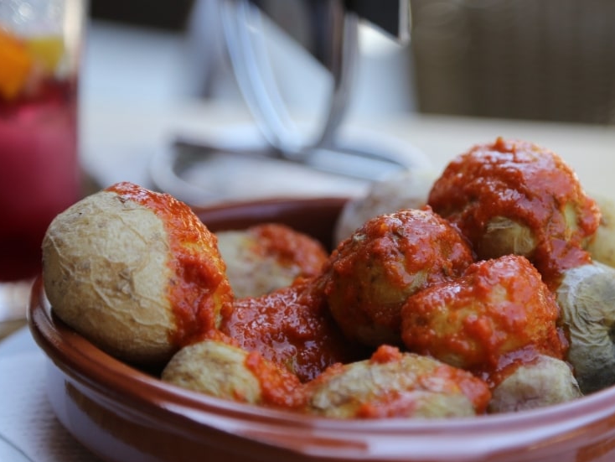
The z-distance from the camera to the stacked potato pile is 37.2 cm.
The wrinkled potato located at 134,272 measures 4.2 cm across.
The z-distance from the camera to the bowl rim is 32.1 cm.
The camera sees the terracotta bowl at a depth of 31.9 cm.
